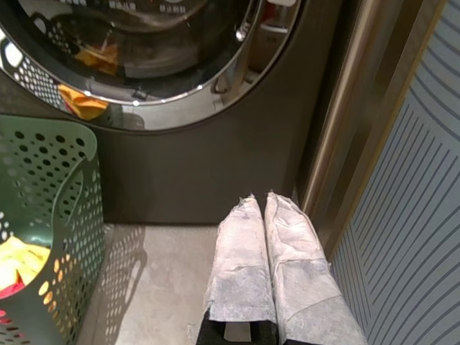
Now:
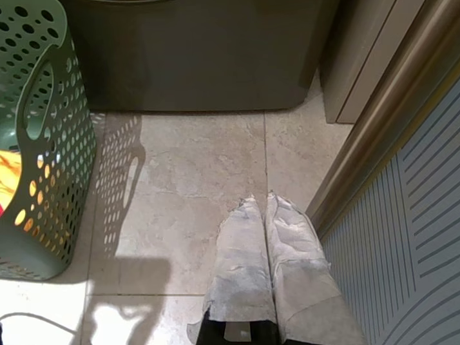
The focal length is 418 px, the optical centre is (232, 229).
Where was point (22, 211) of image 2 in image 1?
[45, 283]
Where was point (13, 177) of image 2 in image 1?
[37, 261]
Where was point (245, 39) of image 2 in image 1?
[234, 162]
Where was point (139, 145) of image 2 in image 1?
[142, 250]
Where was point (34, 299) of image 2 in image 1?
out of view
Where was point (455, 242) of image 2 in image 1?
[389, 263]
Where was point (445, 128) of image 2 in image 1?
[373, 189]
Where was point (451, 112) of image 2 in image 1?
[375, 177]
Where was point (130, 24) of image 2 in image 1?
[144, 149]
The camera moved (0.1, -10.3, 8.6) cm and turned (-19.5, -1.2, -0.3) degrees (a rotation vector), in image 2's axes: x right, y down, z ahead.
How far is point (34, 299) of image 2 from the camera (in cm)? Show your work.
Match in image 1: out of view, so can't triangulate
Depth by eye ≈ 70.5 cm
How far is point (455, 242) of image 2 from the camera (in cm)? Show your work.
Match in image 1: (389, 263)
Lens distortion: small
Without the rotation = (389, 263) rotated by (19.5, 1.2, 0.3) degrees = (404, 119)
Parallax in y = 119 - 242 = -123 px
Pixels from centre = 119 - 229 = -110 px
Depth = (focal length * move down - pixels from centre * move ahead) / parallax = (418 * (-10.3) - (-110) * 8.6) / (-123) = (-4305.4 - (-946)) / (-123) = -3359.4 / (-123) = 27.3 cm
